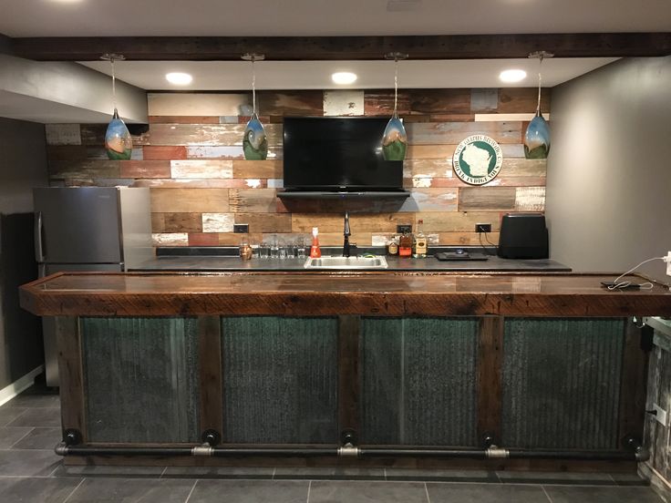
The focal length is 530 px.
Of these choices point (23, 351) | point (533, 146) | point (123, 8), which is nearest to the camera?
point (123, 8)

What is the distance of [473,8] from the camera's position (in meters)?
2.61

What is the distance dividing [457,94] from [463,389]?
3.03m

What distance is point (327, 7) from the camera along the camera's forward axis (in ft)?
8.43

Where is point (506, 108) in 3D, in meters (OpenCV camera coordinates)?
(1.59, -1.33, 4.91)

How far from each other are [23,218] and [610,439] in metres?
4.62

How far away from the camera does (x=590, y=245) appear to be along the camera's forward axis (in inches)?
162

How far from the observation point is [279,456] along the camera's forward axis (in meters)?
2.93

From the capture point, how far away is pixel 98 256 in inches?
169

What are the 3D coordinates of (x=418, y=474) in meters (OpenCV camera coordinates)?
(0.46, 1.23, 2.91)

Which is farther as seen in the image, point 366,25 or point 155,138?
point 155,138

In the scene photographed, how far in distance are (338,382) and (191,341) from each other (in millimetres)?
834

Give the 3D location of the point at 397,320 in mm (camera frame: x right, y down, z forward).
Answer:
(336, 370, 2838)

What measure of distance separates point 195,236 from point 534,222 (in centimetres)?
322

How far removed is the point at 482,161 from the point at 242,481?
354 cm

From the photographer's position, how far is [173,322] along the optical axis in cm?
288

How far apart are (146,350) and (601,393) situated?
97.9 inches

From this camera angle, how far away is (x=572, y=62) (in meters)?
3.77

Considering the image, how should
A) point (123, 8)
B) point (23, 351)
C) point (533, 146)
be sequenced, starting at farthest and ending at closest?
1. point (23, 351)
2. point (533, 146)
3. point (123, 8)

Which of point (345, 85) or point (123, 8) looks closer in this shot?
point (123, 8)

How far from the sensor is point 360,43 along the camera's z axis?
3.11 meters

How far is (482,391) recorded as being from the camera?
2852 millimetres
